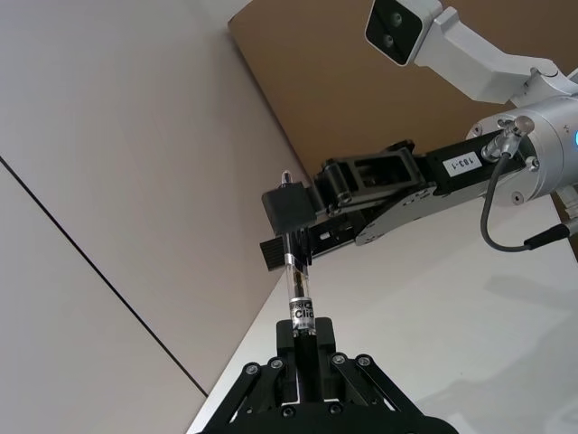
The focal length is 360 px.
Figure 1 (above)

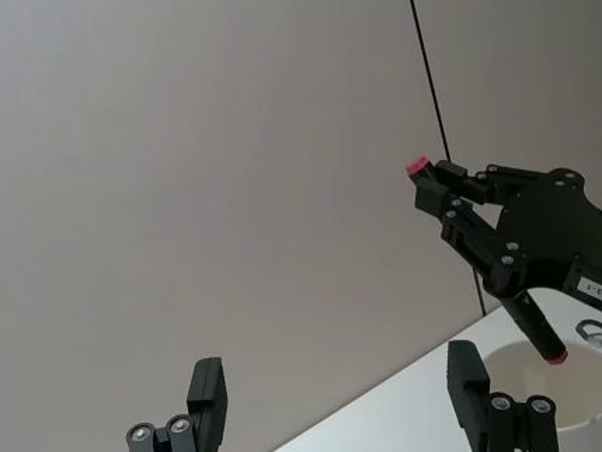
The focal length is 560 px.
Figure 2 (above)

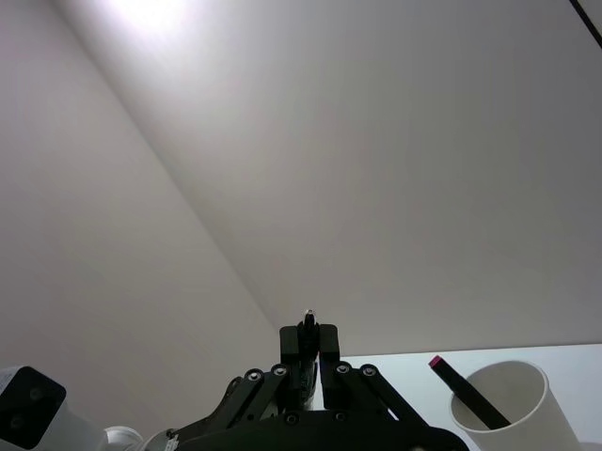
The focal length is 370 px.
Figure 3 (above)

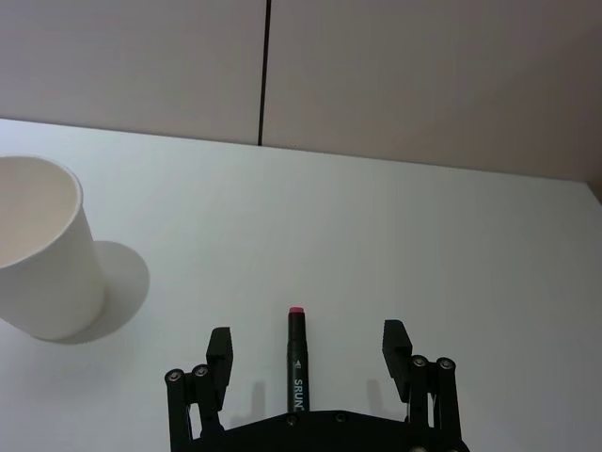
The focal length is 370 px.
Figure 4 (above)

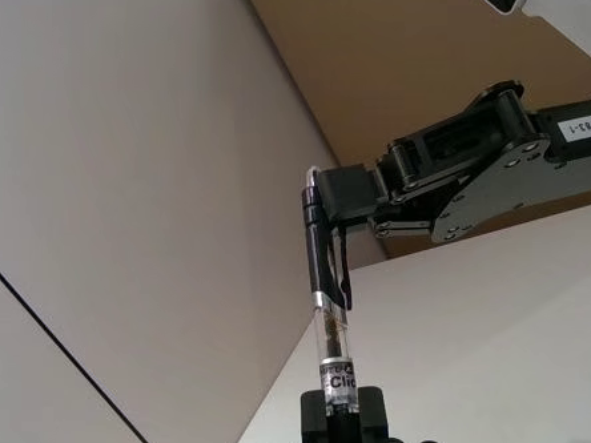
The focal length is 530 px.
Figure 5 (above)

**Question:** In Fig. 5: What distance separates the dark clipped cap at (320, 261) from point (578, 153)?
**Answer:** About 11.1 cm.

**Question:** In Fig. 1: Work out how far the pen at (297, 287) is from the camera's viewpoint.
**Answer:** About 16.5 cm.

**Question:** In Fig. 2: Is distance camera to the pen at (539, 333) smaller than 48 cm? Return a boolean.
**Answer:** True

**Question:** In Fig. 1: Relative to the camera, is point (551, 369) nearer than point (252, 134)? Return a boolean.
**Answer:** True

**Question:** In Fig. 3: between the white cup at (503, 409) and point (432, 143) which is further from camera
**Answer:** Point (432, 143).

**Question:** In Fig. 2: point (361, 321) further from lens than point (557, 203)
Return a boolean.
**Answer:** True

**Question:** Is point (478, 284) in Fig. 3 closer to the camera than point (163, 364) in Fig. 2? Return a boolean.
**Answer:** False

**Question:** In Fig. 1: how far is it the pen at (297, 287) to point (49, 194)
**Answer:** About 42.0 cm.

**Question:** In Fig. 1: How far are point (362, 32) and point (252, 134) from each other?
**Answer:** About 31.4 cm.

